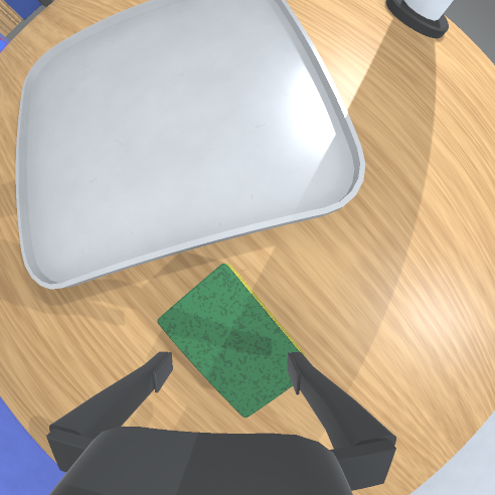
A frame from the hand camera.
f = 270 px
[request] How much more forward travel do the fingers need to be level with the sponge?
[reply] Approximately 19 mm.
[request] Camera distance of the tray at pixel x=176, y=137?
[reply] Approximately 199 mm.
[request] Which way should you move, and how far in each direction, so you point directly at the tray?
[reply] Left 48 mm and up 166 mm.
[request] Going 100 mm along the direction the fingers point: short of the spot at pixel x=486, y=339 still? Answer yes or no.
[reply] No.
